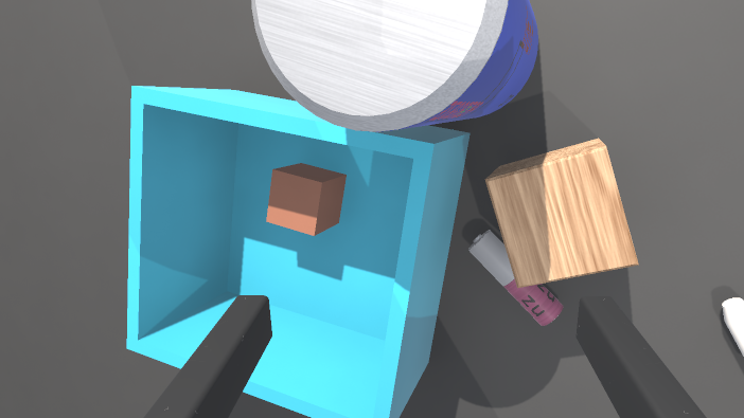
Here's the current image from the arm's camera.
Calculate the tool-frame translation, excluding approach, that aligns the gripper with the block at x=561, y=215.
right: 5.2 cm, up: 0.2 cm
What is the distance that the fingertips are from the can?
6.7 cm
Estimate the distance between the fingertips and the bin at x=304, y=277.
17.0 cm
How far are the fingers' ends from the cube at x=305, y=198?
13.1 cm
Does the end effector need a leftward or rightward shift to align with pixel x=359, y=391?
left
